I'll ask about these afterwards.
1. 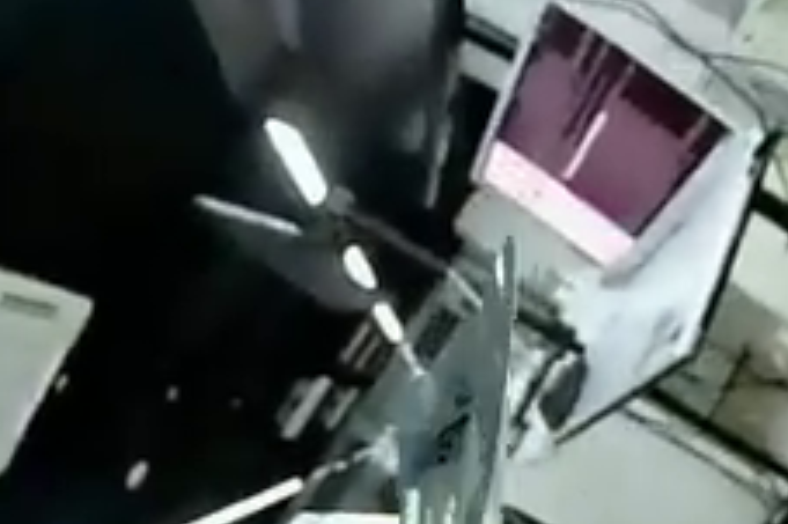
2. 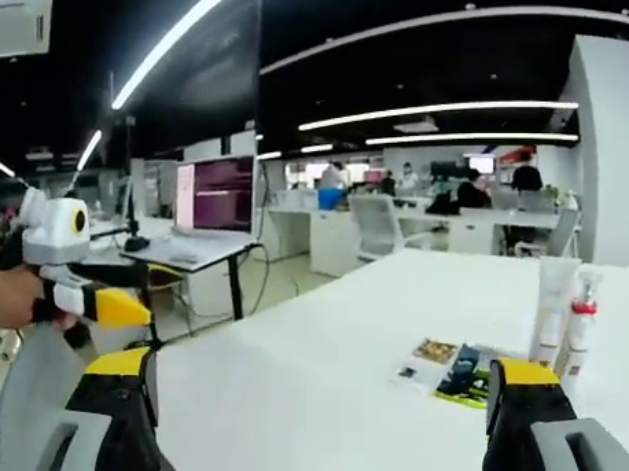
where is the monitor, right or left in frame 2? left
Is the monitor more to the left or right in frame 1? right
